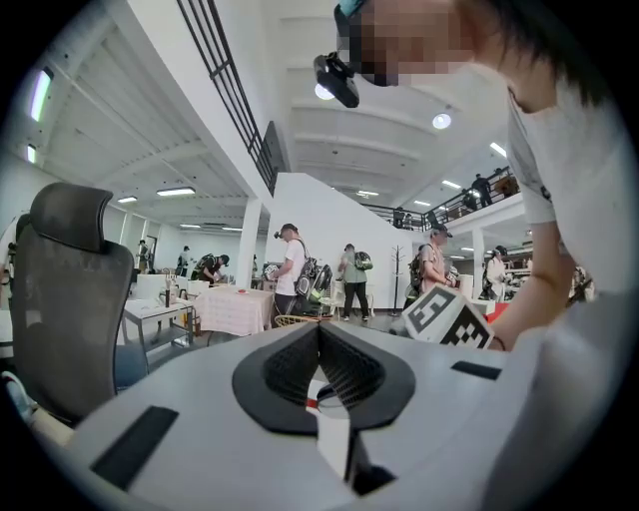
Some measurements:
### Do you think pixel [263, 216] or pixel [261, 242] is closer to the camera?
pixel [263, 216]

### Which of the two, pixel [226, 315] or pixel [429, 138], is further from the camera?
pixel [429, 138]

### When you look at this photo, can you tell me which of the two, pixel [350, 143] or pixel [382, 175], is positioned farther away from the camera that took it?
pixel [382, 175]

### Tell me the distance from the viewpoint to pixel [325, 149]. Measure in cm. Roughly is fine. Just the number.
517

